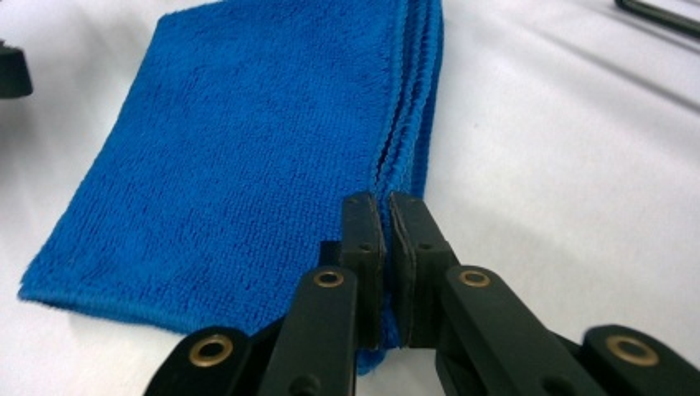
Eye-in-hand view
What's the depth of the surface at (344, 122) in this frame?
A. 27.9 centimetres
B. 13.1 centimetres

B

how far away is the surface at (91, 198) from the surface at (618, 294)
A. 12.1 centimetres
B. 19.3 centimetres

B

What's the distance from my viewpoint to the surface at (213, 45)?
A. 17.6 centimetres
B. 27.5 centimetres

A

